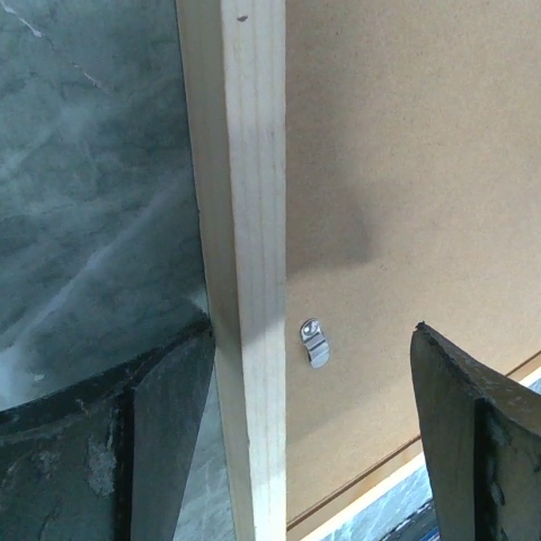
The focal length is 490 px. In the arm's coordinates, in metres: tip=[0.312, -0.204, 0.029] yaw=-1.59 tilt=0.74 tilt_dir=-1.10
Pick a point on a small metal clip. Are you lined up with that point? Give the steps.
Small metal clip: at (310, 331)
Where the gripper would land if lowered straight down: (282, 309)
Gap right in the image ~ 0.010 m
Gap up in the image ~ -0.015 m
Image right, in the arm's axes = (cos(yaw), sin(yaw)) = (cos(-1.59), sin(-1.59)) = (-0.019, -1.000)
Image up, in the arm's axes = (-sin(yaw), cos(yaw)) = (1.000, -0.019)
Move = gap right * image right + gap up * image up = 0.010 * (-0.019, -1.000) + (-0.015) * (1.000, -0.019) = (-0.015, -0.010) m
Goal = tip + move = (0.312, -0.204) + (-0.015, -0.010) = (0.297, -0.214) m
Distance to move = sqrt((-0.015)**2 + (-0.010)**2) = 0.018 m
Lined up (within 0.02 m)? 0.018 < 0.02, so yes
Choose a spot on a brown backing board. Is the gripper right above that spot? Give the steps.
Brown backing board: at (489, 115)
Where the gripper would land if lowered straight down: (282, 309)
Gap right in the image ~ 0.089 m
Gap up in the image ~ 0.049 m
Image right, in the arm's axes = (cos(yaw), sin(yaw)) = (cos(-1.59), sin(-1.59)) = (-0.019, -1.000)
Image up, in the arm's axes = (-sin(yaw), cos(yaw)) = (1.000, -0.019)
Move = gap right * image right + gap up * image up = 0.089 * (-0.019, -1.000) + 0.049 * (1.000, -0.019) = (0.047, -0.090) m
Goal = tip + move = (0.312, -0.204) + (0.047, -0.090) = (0.359, -0.294) m
Distance to move = sqrt(0.047**2 + (-0.090)**2) = 0.102 m
Lined up (within 0.02 m)? 0.102 >= 0.02, so no
